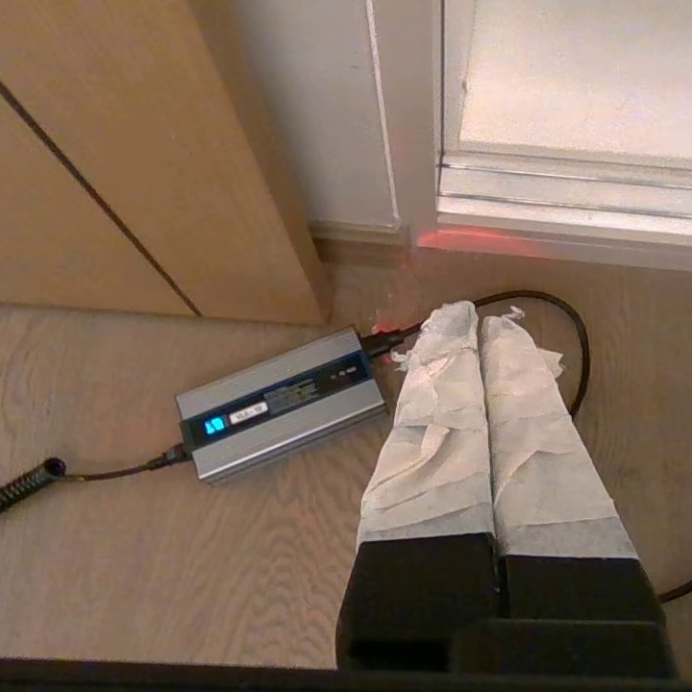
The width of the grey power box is 10.7 cm.
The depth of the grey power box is 70.2 cm.
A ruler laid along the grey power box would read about 22.2 cm.
